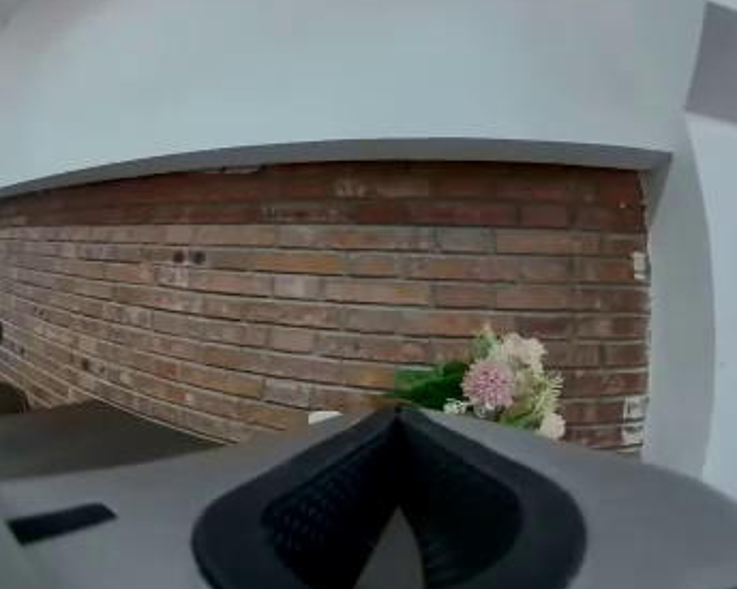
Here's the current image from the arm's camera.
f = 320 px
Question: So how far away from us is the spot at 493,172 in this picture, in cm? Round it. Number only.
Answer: 63

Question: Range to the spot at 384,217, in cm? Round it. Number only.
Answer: 67

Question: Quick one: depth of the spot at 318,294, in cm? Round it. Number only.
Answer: 70

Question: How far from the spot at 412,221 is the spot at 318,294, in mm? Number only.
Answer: 255

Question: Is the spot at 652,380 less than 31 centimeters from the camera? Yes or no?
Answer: No.

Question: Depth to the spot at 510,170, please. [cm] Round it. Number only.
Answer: 62

